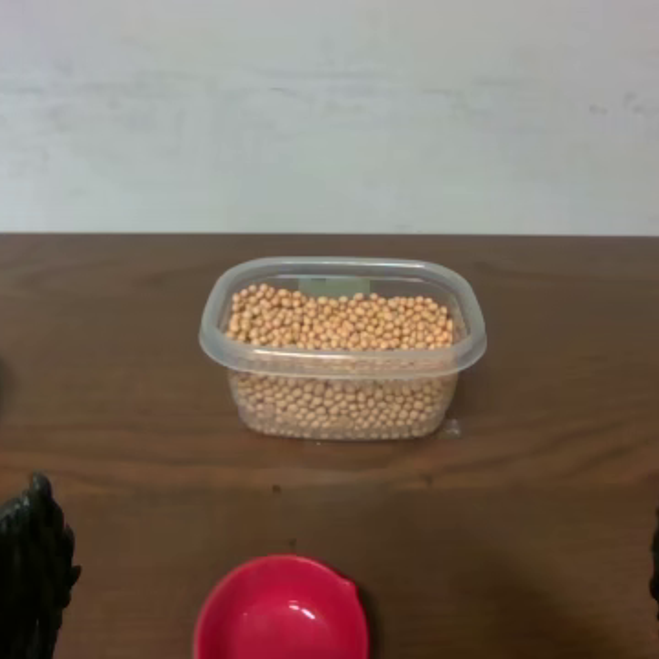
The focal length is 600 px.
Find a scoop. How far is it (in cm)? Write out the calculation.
Pixel: (279, 612)
Edge pixels: (204, 606), (361, 606)
Size in pixels = 361 − 204 = 157 px
Real size ≈ 6.0 cm
Distance = focal length × real size ÷ size in pixels = 600 × 6.0 ÷ 157 = 22.9 cm
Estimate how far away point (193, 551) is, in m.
0.282
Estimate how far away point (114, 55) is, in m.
0.506
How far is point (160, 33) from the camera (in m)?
0.500
